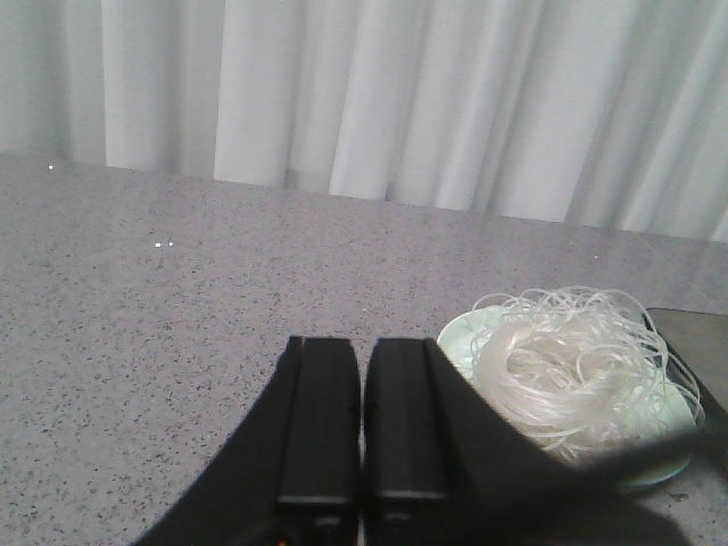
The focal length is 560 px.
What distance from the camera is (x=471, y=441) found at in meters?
0.077

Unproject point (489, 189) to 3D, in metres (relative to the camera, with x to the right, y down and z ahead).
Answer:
(0.171, -0.080, 0.765)

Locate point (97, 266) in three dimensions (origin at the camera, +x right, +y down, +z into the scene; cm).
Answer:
(-23.3, 1.6, 48.8)

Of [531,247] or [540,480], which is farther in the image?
[531,247]

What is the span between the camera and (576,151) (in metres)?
0.712

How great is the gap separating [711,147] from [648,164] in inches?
3.51

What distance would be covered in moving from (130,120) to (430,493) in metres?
0.684

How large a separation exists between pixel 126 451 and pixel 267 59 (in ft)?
1.533

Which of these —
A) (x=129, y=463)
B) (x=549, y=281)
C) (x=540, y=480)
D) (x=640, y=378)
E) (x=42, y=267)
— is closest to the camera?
(x=540, y=480)

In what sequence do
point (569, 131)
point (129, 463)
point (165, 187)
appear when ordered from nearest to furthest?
1. point (129, 463)
2. point (165, 187)
3. point (569, 131)

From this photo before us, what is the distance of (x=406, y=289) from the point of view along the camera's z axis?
53.2cm

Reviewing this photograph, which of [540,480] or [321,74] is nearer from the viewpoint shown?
[540,480]

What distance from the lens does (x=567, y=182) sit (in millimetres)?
731

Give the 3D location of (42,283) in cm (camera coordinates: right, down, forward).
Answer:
(-26.0, 2.9, 45.4)

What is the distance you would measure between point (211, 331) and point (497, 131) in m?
0.469

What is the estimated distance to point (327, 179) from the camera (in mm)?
731

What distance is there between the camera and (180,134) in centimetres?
70.4

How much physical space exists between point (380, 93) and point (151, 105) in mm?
273

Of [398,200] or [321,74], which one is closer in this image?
[321,74]

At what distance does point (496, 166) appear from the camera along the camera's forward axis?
29.73 inches

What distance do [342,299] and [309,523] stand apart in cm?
42.9

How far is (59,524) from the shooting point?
278 millimetres

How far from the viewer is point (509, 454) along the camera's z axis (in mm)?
74
